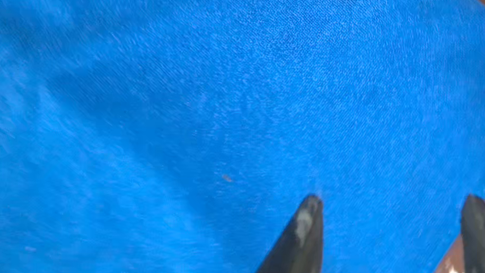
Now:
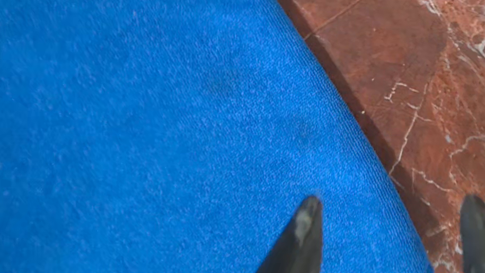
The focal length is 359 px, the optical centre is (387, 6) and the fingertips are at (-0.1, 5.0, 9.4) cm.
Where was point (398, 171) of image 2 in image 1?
out of view
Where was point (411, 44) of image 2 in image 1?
out of view
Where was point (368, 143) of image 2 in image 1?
[481, 3]
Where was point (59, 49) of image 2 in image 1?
[218, 2]
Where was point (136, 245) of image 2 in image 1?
[321, 132]
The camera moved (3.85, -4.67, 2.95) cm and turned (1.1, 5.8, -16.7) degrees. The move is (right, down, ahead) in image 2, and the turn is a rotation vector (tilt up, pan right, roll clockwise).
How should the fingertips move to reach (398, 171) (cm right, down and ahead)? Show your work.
Match in image 1: out of view, so can't triangulate
Depth by eye ≈ 17.8 cm
Right of the camera ≈ 0.6 cm
Down from the camera ≈ 7.7 cm
From the fingertips = (right, down, depth) - fingertips = (0.6, 7.7, 17.8) - (-0.1, 5.0, 9.4) = (0.7, 2.7, 8.4) cm
Between the fingers? no
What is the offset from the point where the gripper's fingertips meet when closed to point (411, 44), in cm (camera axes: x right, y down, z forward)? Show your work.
Match in image 1: out of view, so can't triangulate
Depth by eye ≈ 18.6 cm
Right of the camera ≈ 1.3 cm
Down from the camera ≈ 1.8 cm
From the fingertips = (right, down, depth) - fingertips = (1.3, 1.8, 18.6) - (-0.1, 5.0, 9.4) = (1.4, -3.2, 9.2) cm
Between the fingers? no
